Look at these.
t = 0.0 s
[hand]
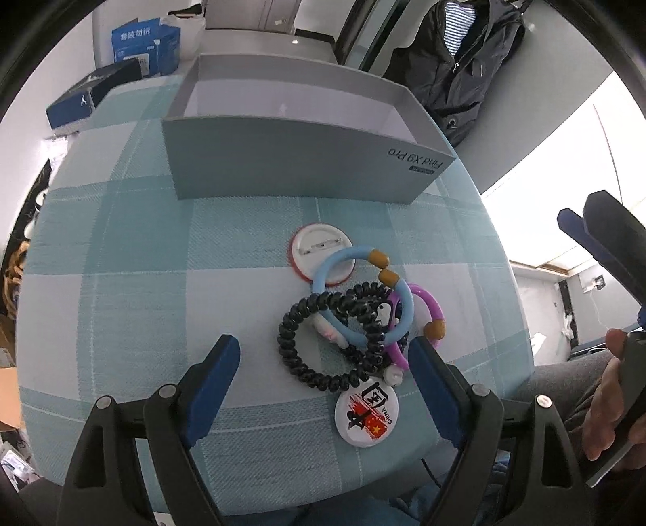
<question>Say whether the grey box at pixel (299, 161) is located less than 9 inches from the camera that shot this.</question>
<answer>Yes</answer>
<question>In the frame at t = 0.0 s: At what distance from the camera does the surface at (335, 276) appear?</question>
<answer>About 5.9 inches</answer>
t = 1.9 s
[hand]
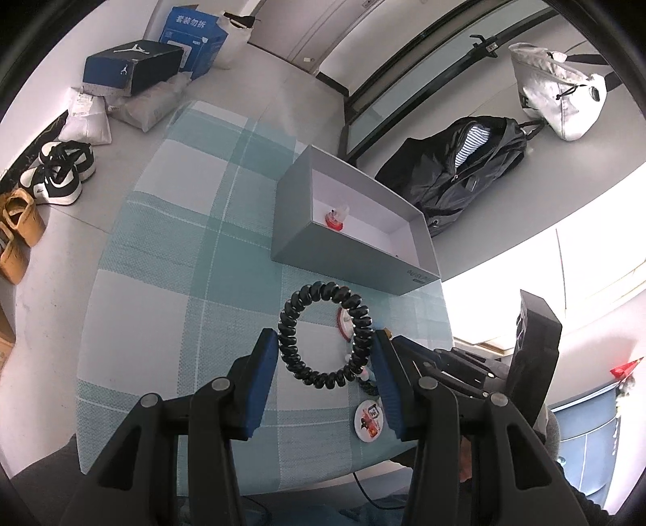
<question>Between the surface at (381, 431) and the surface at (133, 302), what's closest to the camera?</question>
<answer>The surface at (133, 302)</answer>
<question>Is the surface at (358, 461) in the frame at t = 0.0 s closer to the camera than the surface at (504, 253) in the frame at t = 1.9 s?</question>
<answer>Yes</answer>
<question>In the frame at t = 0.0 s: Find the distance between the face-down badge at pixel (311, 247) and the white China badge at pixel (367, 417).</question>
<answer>About 4.1 inches</answer>
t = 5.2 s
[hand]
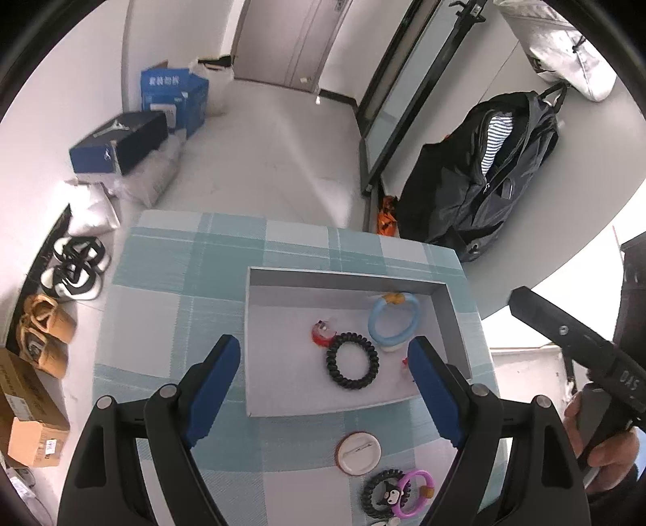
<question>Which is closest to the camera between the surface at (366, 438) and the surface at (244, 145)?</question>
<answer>The surface at (366, 438)</answer>
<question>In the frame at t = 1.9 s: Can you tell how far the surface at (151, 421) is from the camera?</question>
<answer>About 2.0 inches</answer>
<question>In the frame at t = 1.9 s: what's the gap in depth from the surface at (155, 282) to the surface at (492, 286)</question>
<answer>About 16.9 inches</answer>
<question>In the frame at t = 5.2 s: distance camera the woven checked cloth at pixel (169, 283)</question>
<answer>About 7.7 inches</answer>
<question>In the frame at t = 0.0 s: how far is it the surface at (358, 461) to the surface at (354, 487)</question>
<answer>About 0.7 inches</answer>
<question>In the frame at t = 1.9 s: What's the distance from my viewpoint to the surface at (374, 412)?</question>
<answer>About 8.3 inches</answer>
